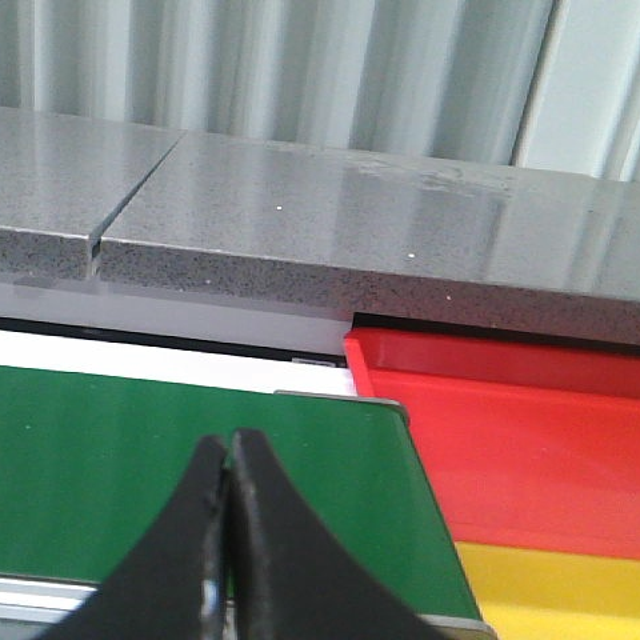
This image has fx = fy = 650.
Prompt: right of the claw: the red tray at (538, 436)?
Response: Yes.

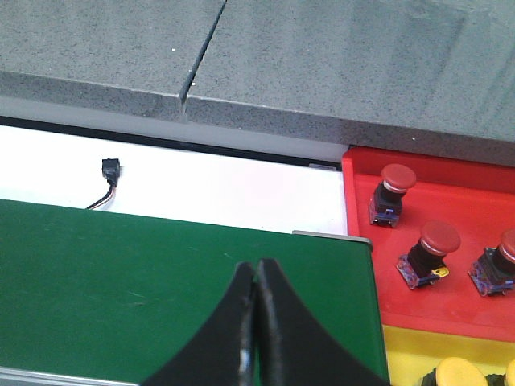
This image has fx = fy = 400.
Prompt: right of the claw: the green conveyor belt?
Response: No.

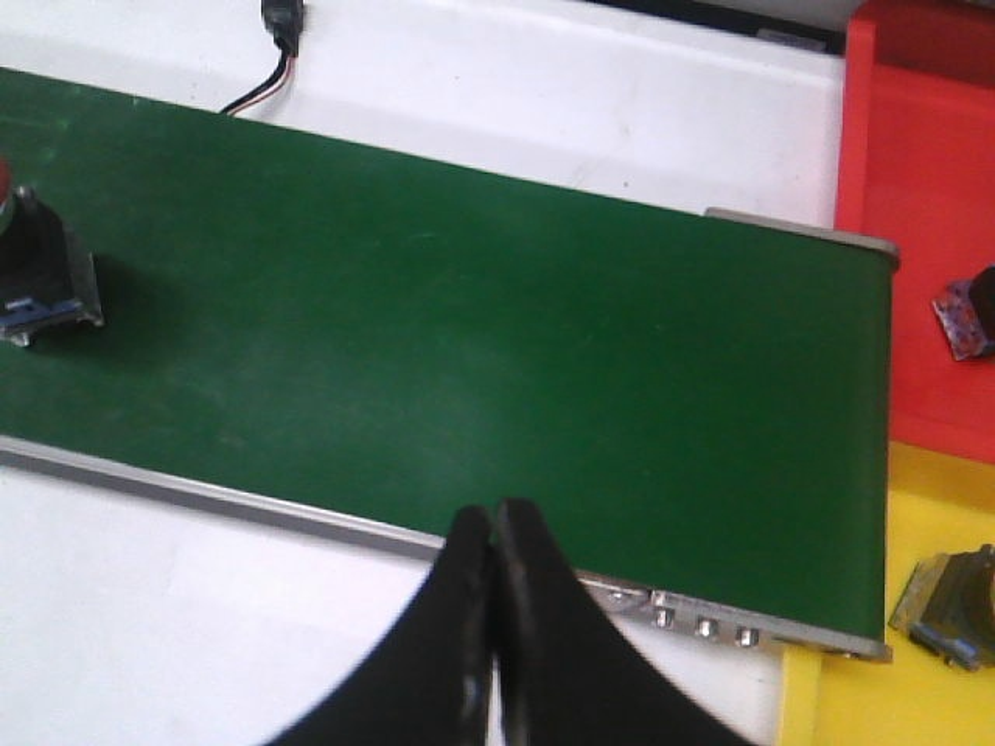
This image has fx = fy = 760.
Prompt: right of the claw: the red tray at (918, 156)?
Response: Yes.

